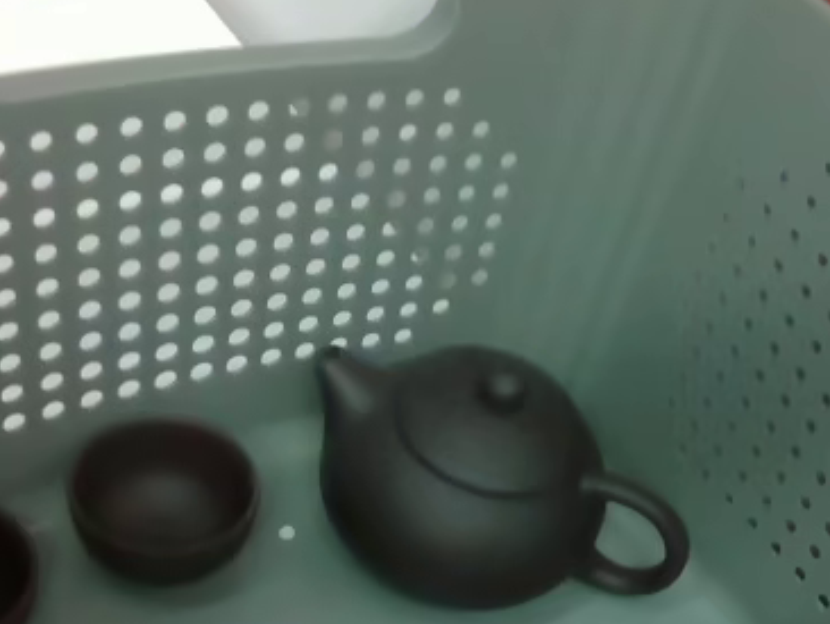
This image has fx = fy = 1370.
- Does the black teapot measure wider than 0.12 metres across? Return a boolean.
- false
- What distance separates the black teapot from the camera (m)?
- about 0.366 metres
